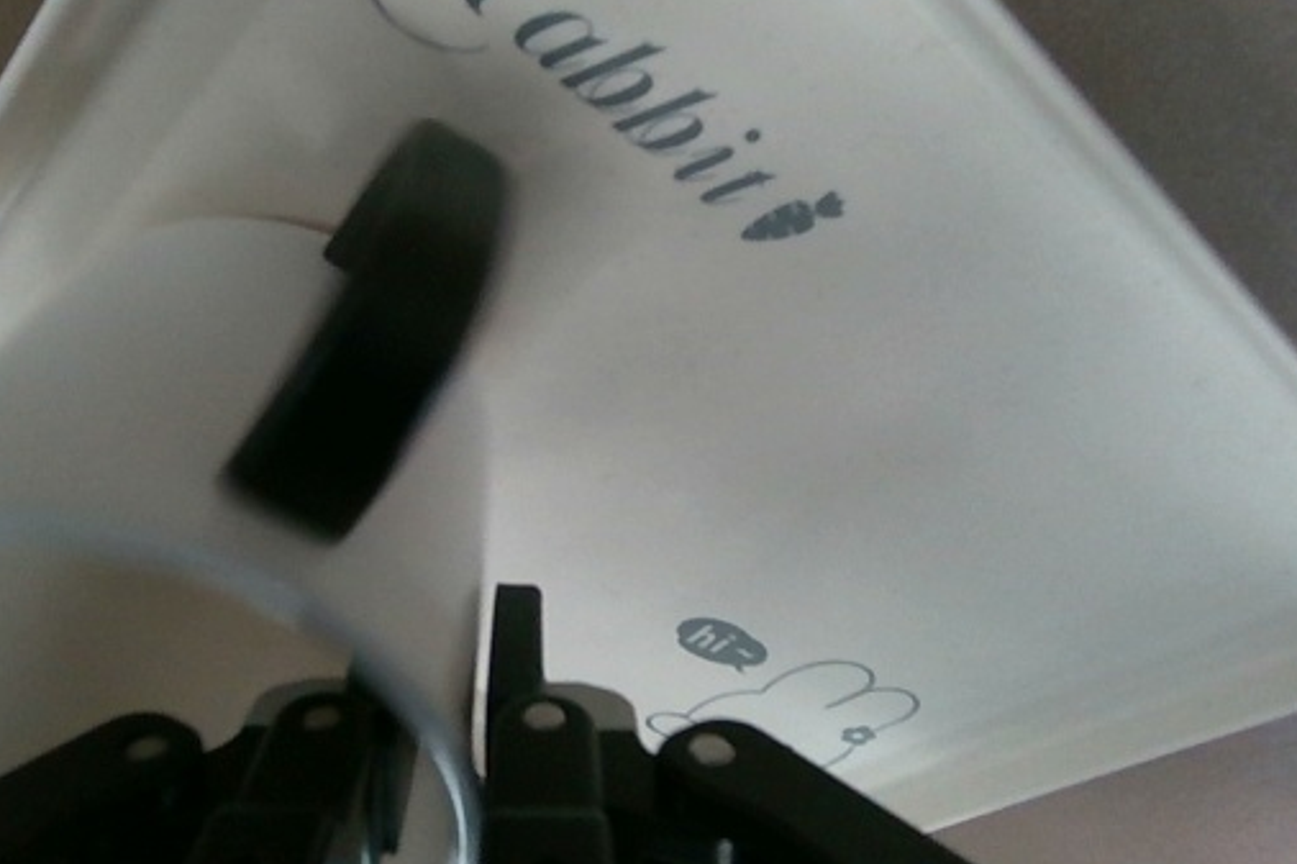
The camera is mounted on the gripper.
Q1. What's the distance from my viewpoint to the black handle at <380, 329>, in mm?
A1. It's roughly 128 millimetres from the lens.

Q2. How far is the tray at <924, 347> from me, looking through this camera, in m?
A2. Maybe 0.184 metres.

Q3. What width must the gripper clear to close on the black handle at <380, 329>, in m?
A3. Best guess: 0.019 metres.

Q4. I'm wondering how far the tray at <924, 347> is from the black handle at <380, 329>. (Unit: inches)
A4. About 4.3 inches apart.

